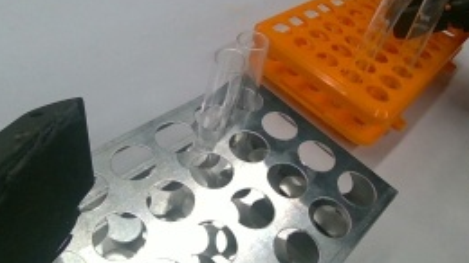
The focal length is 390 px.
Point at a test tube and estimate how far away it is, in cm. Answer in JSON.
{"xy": [226, 72], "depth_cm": 16.4}
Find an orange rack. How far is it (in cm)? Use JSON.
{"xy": [358, 92], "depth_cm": 27.1}
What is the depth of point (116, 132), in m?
0.26
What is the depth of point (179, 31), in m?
0.36
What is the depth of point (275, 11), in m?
0.42
